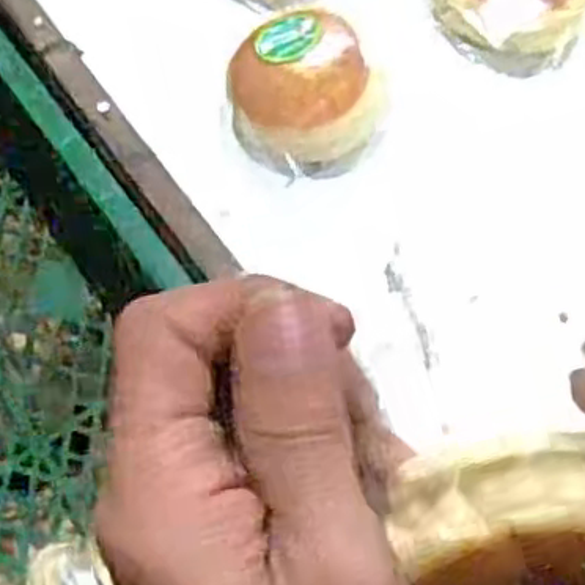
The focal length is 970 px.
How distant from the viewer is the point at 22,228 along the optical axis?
766 millimetres

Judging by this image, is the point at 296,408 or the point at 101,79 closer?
the point at 296,408

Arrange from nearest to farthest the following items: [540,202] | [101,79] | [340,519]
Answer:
1. [340,519]
2. [540,202]
3. [101,79]

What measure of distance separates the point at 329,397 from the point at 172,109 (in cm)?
41.9

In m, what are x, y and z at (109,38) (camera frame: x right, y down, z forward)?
(-0.113, -0.157, 0.617)

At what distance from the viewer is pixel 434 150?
1.838ft

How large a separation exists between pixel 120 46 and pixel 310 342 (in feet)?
1.52

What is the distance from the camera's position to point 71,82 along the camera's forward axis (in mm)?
588

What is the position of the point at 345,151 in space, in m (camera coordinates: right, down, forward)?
(0.030, -0.081, 0.561)

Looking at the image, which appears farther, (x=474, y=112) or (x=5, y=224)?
(x=5, y=224)

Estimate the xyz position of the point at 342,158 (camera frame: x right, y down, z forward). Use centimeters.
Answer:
(2.9, -7.7, 56.1)

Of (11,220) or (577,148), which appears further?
(11,220)

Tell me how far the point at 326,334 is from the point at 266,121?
0.37 metres

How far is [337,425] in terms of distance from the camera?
0.633 feet

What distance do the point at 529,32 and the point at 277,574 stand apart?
1.486 feet

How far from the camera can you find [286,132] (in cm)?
55.2

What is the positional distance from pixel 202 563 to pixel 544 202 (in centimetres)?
40.0

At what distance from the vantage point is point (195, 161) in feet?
1.85

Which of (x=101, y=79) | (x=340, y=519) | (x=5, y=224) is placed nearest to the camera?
(x=340, y=519)

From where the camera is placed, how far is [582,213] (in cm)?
52.9

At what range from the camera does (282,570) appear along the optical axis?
0.18 m

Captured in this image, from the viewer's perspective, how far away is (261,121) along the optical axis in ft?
1.81

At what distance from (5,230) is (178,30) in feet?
0.77
